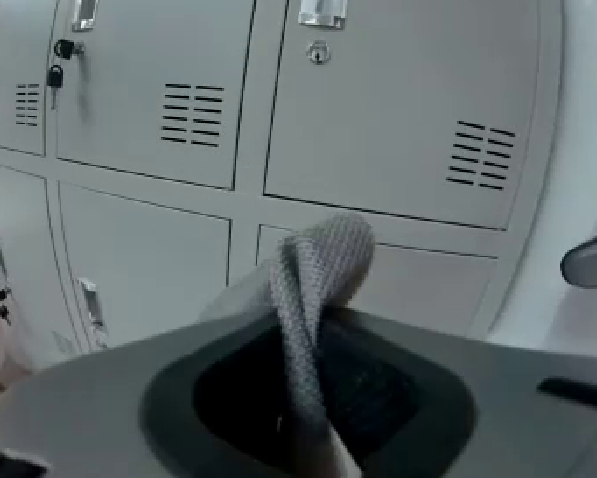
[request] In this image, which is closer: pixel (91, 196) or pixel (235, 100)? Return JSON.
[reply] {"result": "pixel (235, 100)"}
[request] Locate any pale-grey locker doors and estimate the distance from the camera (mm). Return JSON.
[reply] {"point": [410, 34], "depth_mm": 180}
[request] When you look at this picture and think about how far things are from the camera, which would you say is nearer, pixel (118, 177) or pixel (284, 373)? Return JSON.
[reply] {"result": "pixel (284, 373)"}
